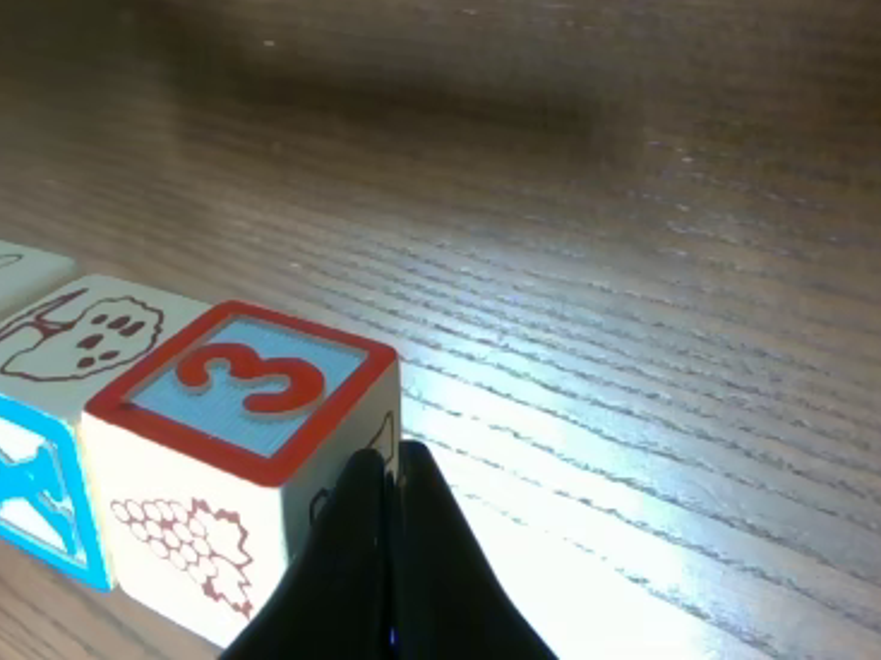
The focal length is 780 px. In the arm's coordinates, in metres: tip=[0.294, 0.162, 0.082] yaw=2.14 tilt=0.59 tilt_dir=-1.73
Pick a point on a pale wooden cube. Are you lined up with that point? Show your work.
Pale wooden cube: at (226, 428)
Spot straight below the gripper: (549, 360)
Error right in the image: about -0.014 m
Error up in the image: about 0.010 m (measured in the arm's xy plane; from this camera angle, the point appears below the landing spot)
Image right, in the arm's axes = (cos(yaw), sin(yaw)) = (cos(2.14), sin(2.14)) = (-0.539, 0.842)
Image up, in the arm's axes = (-sin(yaw), cos(yaw)) = (-0.842, -0.539)
Move = error right * image right + error up * image up = -0.014 * (-0.539, 0.842) + 0.010 * (-0.842, -0.539) = (-0.001, -0.017) m
Goal = tip + move = (0.294, 0.162) + (-0.001, -0.017) = (0.293, 0.145) m
Distance to move = sqrt((-0.001)^2 + (-0.017)^2) = 0.017 m
Lined up (within 0.02 m)? 0.017 < 0.02, so yes
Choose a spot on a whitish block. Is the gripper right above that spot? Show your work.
Whitish block: at (15, 382)
Spot straight below the gripper: (549, 360)
Error right in the image: about -0.046 m
Error up in the image: about 0.013 m (measured in the arm's xy plane; from this camera angle, the point appears below the landing spot)
Image right, in the arm's axes = (cos(yaw), sin(yaw)) = (cos(2.14), sin(2.14)) = (-0.539, 0.842)
Image up, in the arm's axes = (-sin(yaw), cos(yaw)) = (-0.842, -0.539)
Move = error right * image right + error up * image up = -0.046 * (-0.539, 0.842) + 0.013 * (-0.842, -0.539) = (0.014, -0.046) m
Goal = tip + move = (0.294, 0.162) + (0.014, -0.046) = (0.308, 0.116) m
Distance to move = sqrt(0.014^2 + (-0.046)^2) = 0.048 m
Lined up (within 0.02 m)? 0.048 >= 0.02, so no
